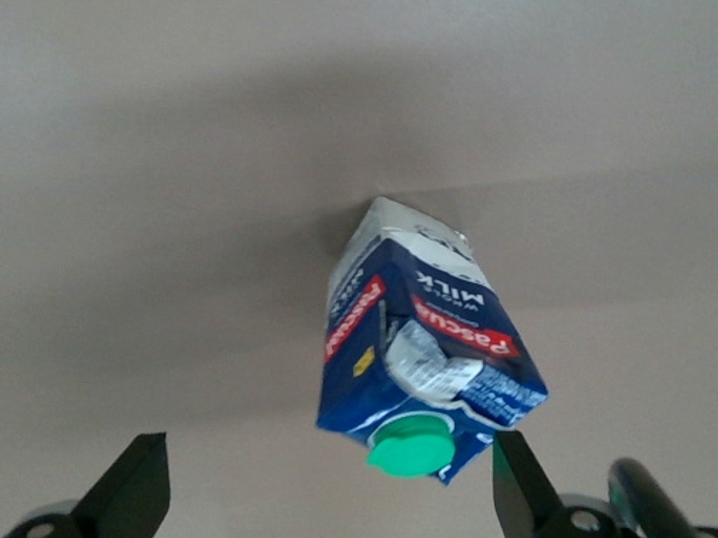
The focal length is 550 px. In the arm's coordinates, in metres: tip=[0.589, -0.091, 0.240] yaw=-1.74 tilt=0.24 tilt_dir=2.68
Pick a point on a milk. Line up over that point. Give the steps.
Milk: at (418, 340)
Where the gripper would land: (359, 279)
Gap right in the picture ≈ 0.027 m
Gap up in the picture ≈ 0.008 m (as if seen from straight overhead; perspective puts the point's pixel below the landing spot)
Picture right, in the arm's axes = (cos(yaw), sin(yaw)) = (cos(-1.74), sin(-1.74)) = (-0.168, -0.986)
Picture up, in the arm's axes = (-sin(yaw), cos(yaw)) = (0.986, -0.168)
Move = gap right · picture right + gap up · picture up = 0.027 · (-0.168, -0.986) + 0.008 · (0.986, -0.168) = (0.003, -0.028) m
New position = tip + move = (0.589, -0.091) + (0.003, -0.028) = (0.592, -0.119) m
Distance to move = √(0.003² + (-0.028)²) = 0.028 m
Lined up before the move (within 0.02 m)? 0.028 ≥ 0.02, so no
